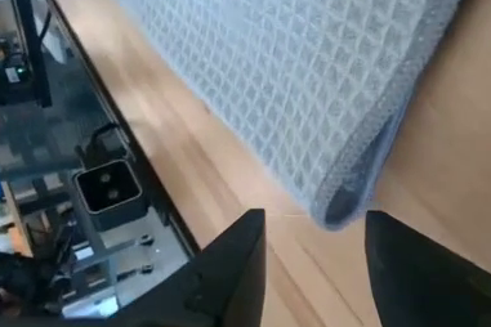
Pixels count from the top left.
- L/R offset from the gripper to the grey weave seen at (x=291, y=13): Left by 0.7 centimetres
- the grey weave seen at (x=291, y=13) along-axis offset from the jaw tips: 5.3 centimetres
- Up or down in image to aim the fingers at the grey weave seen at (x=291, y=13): Up
